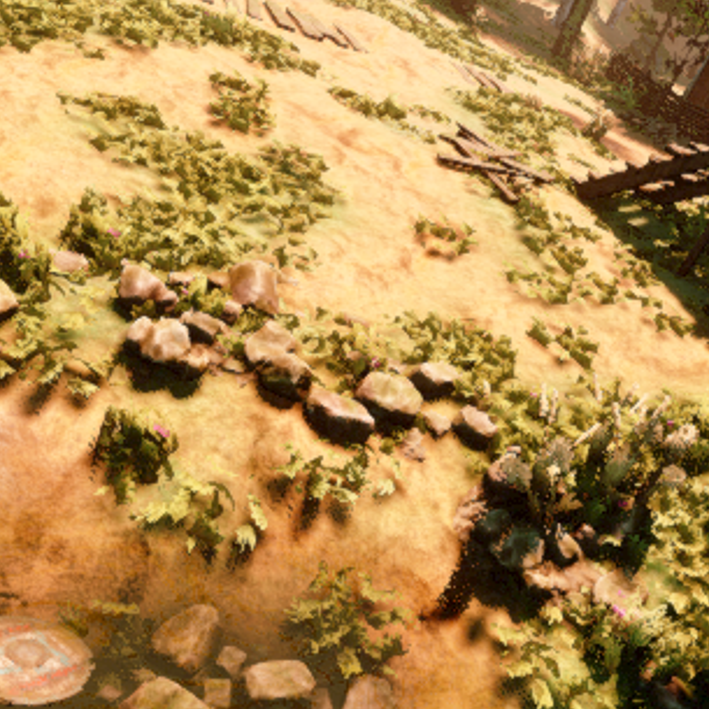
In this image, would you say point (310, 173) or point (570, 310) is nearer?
point (570, 310)

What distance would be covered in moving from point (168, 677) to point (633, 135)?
17496 mm

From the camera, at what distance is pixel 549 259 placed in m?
9.25

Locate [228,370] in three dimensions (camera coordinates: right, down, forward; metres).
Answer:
(-1.02, 0.16, 6.40)

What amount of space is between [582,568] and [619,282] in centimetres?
459

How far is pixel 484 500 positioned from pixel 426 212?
14.7ft

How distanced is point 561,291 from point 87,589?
6109mm

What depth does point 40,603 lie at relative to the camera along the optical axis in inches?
197

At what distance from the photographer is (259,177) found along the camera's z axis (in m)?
8.92

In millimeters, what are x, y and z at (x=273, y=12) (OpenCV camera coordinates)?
(-1393, -6202, 14408)

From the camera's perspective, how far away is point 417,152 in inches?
426

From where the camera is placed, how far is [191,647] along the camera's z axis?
4940 mm

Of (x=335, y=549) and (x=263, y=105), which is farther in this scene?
(x=263, y=105)

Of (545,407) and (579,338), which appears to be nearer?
(545,407)

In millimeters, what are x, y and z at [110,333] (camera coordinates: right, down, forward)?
(-1941, -145, 6325)

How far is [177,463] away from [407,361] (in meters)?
2.53

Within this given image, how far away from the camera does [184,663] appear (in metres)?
4.88

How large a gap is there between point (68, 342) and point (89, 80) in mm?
4544

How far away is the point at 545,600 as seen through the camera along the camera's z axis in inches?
223

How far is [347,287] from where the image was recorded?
25.9 feet

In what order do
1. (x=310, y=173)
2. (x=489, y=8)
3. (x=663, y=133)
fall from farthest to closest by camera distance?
1. (x=489, y=8)
2. (x=663, y=133)
3. (x=310, y=173)

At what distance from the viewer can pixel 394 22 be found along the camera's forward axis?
16.9m

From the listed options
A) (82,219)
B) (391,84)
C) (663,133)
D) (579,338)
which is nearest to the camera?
(82,219)
